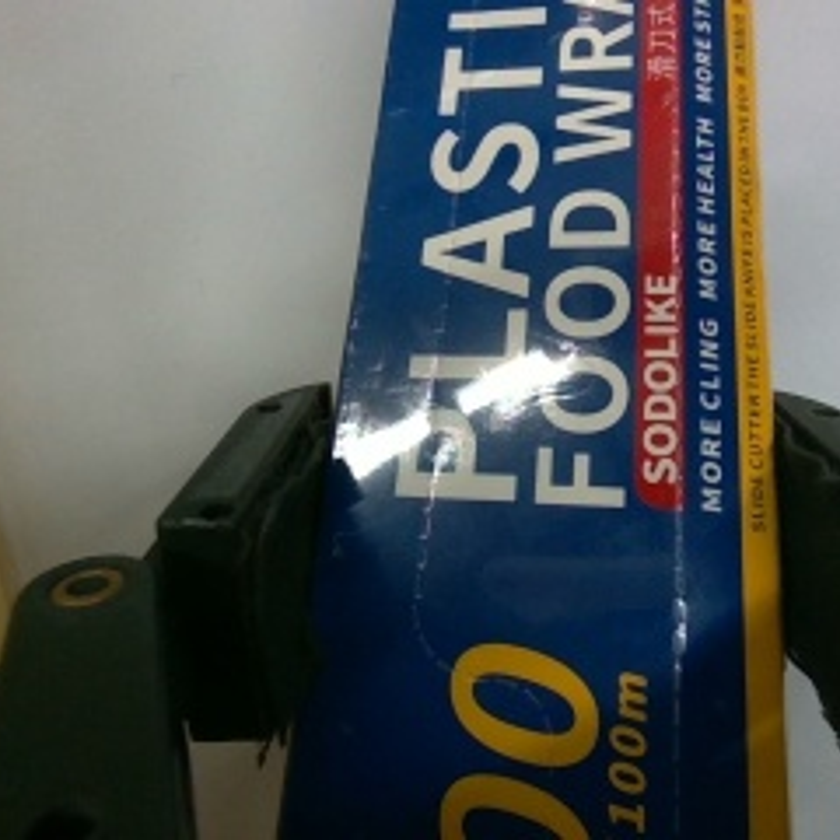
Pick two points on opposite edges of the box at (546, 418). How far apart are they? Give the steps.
Physical span ≈ 5.1 cm
Edge pixels: (341, 418), (768, 418)
Span in the image = 768 - 341 = 427 px
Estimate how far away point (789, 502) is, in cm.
8.6
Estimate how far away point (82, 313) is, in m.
0.157
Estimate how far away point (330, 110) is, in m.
0.169
